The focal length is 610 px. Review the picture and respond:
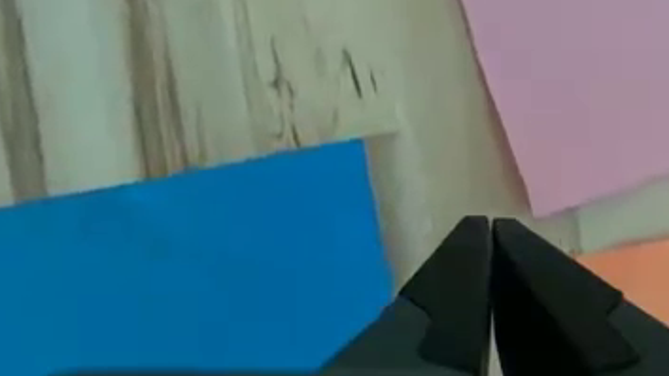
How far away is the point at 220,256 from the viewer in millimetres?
187

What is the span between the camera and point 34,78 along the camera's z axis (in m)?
0.189

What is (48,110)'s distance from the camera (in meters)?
0.189

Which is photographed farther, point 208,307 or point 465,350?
point 208,307

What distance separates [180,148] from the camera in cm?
18.9

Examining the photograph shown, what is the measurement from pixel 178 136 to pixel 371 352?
0.140m

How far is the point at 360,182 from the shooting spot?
18.7cm

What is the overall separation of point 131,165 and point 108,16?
0.045 m

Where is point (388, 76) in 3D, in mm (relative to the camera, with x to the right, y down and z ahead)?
(17, -35, 193)

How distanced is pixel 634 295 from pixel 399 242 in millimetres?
80

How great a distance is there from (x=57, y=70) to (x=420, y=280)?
0.149 meters

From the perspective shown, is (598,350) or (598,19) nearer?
(598,350)

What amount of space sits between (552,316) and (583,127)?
0.143 metres

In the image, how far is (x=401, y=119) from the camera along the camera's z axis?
7.56 inches

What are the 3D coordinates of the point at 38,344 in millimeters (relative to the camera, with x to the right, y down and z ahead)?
(-79, 42, 184)

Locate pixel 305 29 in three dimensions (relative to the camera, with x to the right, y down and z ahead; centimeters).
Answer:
(-0.8, -4.9, 19.3)

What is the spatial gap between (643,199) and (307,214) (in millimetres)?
111

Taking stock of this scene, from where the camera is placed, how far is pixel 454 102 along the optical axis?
19.3 centimetres

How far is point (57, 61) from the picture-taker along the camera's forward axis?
0.621ft

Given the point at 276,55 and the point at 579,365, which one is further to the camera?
the point at 276,55

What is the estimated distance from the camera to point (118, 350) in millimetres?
185
